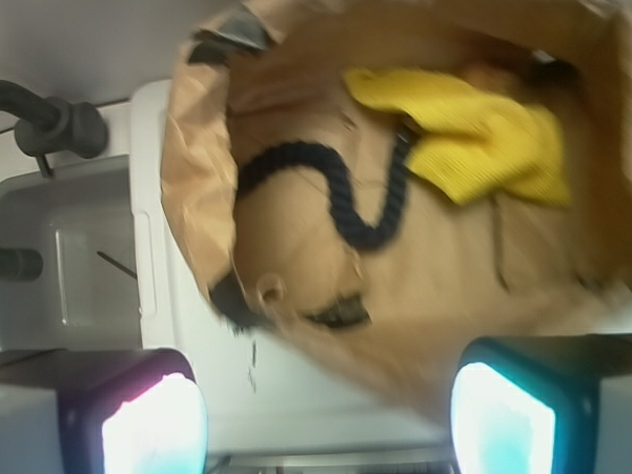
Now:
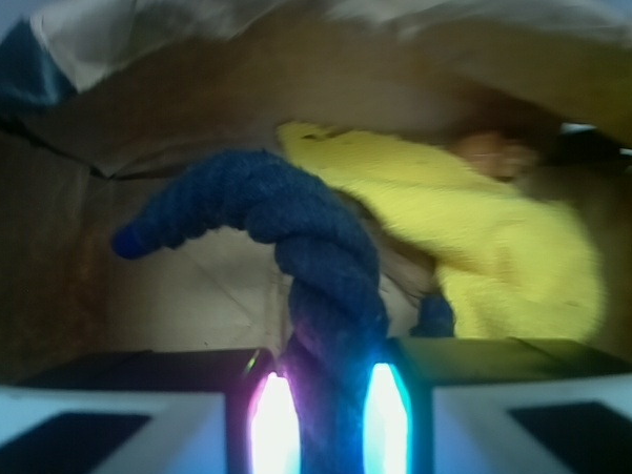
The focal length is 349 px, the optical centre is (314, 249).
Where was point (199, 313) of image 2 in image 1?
[297, 198]
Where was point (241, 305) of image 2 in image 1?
[325, 191]
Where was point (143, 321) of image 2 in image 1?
[259, 204]
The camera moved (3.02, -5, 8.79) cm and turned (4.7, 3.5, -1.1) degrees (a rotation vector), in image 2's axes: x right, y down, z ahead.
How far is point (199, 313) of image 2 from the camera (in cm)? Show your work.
In image 1: (297, 198)
Lens distortion: small
Corrected for the turn = (297, 198) rotated by (-4.7, -3.5, 1.1) degrees = (276, 226)
Parallax in y = 226 - 313 = -87 px
Pixels from centre = 226 - 249 = -23 px
Depth = (focal length * move down - pixels from centre * move ahead) / parallax = (349 * (-5) - (-23) * 8.79) / (-87) = (-1745 - (-202.17)) / (-87) = -1542.83 / (-87) = 17.7 cm
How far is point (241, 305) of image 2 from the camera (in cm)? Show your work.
In image 1: (325, 191)
Lens distortion: small
Corrected for the turn = (325, 191) rotated by (-4.7, -3.5, 1.1) degrees = (304, 220)
Parallax in y = 220 - 305 = -85 px
Pixels from centre = 220 - 249 = -29 px
Depth = (focal length * move down - pixels from centre * move ahead) / parallax = (349 * (-5) - (-29) * 8.79) / (-85) = (-1745 - (-254.91)) / (-85) = -1490.09 / (-85) = 17.5 cm
